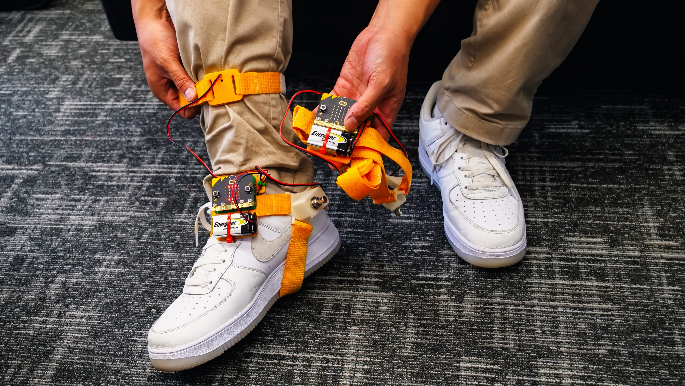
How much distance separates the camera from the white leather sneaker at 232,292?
73.8 centimeters.
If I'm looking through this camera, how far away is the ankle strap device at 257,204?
73.3 centimeters.
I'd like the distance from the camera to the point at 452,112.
82.9 centimeters.
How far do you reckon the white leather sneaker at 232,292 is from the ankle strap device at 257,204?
10.6 centimeters.
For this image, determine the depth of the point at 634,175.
88.4 centimeters.
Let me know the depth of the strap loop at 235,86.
72.8 centimeters.
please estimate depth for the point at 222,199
73.6 centimeters.
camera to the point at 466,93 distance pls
80.6 centimeters.
